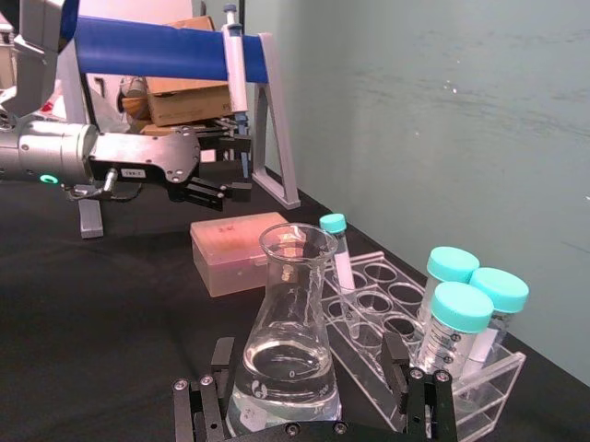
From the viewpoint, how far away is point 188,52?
1.632 ft

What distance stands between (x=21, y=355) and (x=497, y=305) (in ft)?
1.218

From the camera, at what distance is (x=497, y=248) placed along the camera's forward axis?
0.761m

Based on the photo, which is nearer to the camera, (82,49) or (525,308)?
(82,49)

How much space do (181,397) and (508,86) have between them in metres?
0.786

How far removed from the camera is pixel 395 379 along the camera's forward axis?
0.446 ft

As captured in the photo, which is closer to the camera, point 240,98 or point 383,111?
point 240,98

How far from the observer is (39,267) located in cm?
41.8

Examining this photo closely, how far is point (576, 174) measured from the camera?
61.0cm

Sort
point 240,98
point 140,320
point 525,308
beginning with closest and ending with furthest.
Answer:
point 140,320 < point 240,98 < point 525,308

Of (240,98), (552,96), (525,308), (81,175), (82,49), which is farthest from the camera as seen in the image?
(525,308)

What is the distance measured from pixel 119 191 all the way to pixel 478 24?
75.9 centimetres

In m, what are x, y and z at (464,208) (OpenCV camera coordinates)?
(0.385, -0.031, 0.815)

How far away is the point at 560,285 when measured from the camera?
66.4cm

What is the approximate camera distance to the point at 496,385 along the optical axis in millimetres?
275

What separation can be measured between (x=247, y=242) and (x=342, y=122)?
2.809 ft

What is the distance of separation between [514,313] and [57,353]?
356 millimetres

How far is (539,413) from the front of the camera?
291mm

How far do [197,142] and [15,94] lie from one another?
0.481 ft

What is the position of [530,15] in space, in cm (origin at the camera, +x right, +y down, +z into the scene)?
(41.8, -36.5, 63.4)

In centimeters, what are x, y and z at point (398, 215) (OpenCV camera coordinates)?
(29.2, -1.7, 100.6)

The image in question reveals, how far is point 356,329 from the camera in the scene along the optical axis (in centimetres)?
33.1
